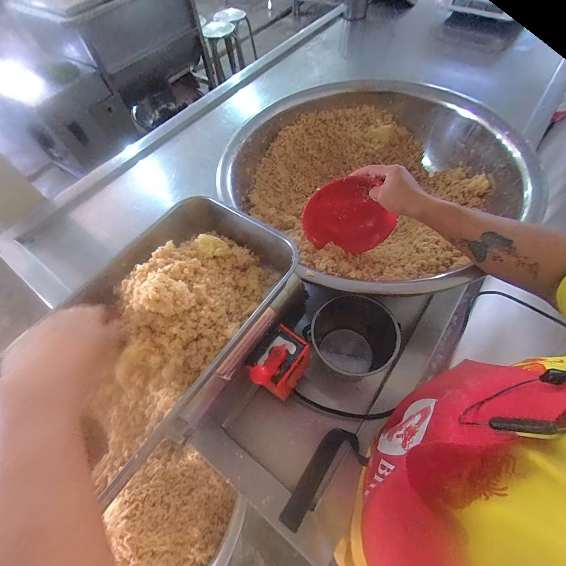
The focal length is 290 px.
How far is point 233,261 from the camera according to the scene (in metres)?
0.388

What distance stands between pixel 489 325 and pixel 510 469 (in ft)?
2.537

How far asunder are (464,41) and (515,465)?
1581 mm

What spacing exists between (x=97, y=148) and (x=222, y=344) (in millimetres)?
2059

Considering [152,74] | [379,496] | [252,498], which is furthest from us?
[152,74]

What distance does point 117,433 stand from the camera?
27.7 cm

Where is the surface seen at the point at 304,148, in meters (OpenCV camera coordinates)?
(0.058, -0.362, 0.767)

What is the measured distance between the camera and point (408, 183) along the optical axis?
1.494ft

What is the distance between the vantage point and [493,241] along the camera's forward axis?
1.302ft

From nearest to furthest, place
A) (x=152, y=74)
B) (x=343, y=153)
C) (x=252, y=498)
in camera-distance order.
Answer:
(x=252, y=498) → (x=343, y=153) → (x=152, y=74)

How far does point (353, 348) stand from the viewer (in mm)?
581

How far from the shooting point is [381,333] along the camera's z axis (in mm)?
572

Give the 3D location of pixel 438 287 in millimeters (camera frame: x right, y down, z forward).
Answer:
(232, 7, 426)

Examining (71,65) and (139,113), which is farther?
(139,113)

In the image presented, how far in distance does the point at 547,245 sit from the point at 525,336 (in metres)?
0.570

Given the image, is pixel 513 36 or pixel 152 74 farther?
pixel 152 74

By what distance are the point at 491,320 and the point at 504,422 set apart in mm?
759

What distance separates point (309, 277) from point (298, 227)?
0.199 metres

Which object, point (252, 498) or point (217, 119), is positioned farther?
point (217, 119)

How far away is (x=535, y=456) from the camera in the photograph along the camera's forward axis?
7.28 inches

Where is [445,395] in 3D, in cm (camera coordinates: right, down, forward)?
(17.8, 12.3, 31.1)

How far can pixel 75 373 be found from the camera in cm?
24.8

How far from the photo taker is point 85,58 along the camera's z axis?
5.086ft
